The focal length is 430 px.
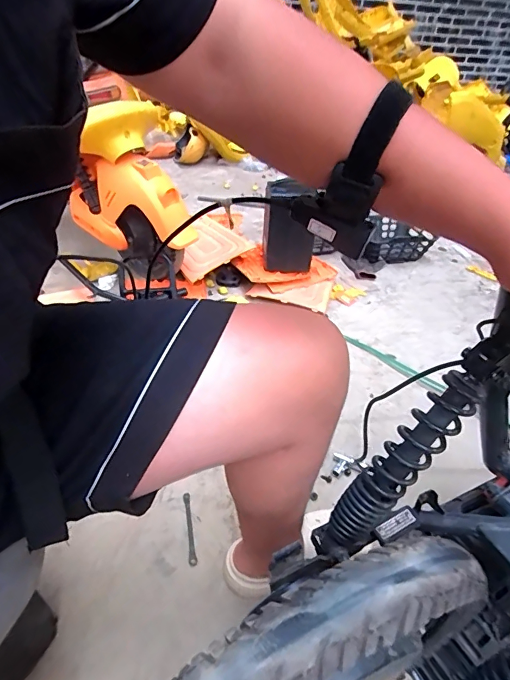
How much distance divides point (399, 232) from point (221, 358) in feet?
4.956

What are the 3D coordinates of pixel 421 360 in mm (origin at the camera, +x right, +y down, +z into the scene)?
(498, 63, 1276)

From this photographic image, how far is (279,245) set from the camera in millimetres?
1445

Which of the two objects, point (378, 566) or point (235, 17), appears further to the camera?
point (378, 566)

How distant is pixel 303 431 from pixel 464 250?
1547 millimetres

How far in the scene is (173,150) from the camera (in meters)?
2.481

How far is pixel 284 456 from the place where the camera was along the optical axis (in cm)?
46.6

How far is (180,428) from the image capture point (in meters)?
0.383

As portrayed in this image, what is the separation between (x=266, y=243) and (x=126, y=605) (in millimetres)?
1101

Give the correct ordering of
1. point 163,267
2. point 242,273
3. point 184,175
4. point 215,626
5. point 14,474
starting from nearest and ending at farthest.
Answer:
point 14,474, point 215,626, point 163,267, point 242,273, point 184,175

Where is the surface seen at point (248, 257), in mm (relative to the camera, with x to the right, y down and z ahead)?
(-22, -288, 1489)

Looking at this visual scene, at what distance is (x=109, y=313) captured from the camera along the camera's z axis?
0.418 meters

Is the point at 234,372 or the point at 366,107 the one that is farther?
the point at 234,372

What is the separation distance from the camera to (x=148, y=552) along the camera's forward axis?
76.6 centimetres

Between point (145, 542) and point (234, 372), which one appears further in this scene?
point (145, 542)

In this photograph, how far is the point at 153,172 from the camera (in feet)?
3.961

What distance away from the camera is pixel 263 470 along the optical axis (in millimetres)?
480

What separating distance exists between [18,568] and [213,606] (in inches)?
15.61

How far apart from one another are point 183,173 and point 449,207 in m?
2.220

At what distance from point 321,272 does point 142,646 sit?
1163mm

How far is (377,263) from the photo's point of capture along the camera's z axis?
1638mm

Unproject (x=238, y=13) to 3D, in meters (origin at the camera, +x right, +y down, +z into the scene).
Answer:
(-0.010, -0.204, 0.266)

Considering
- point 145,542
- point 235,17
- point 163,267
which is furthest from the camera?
point 163,267
